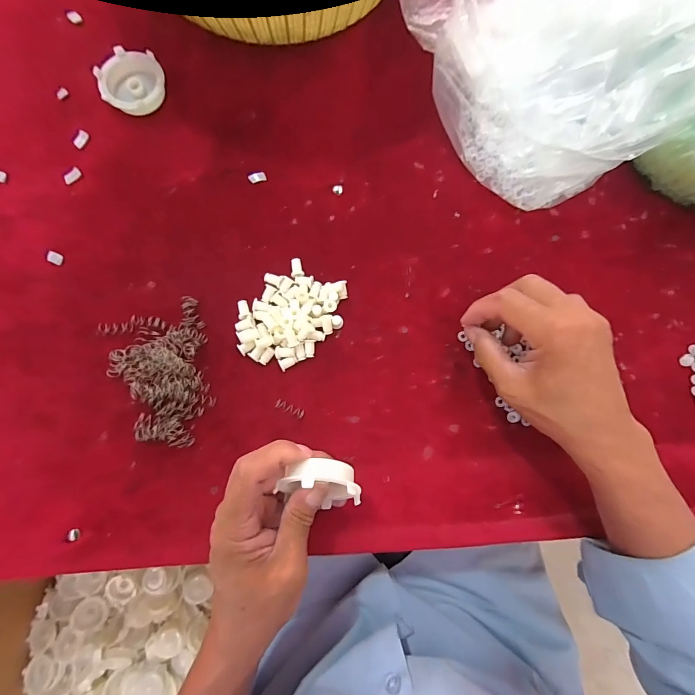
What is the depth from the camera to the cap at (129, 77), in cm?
33.2
